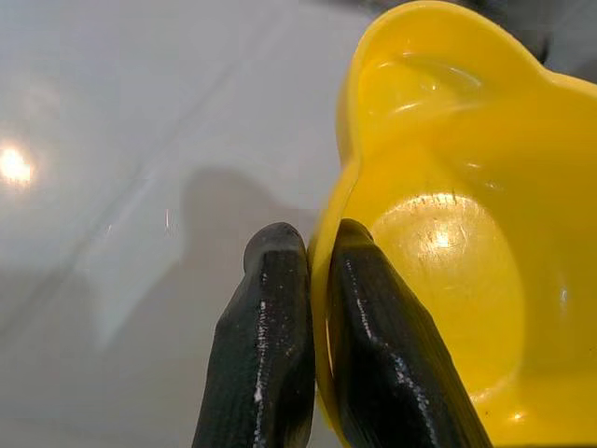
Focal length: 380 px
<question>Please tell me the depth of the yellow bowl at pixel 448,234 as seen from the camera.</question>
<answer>135 mm</answer>
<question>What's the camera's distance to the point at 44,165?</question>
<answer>135 mm</answer>
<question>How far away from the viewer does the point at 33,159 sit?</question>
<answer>134 mm</answer>
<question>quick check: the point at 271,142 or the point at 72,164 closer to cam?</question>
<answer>The point at 72,164</answer>
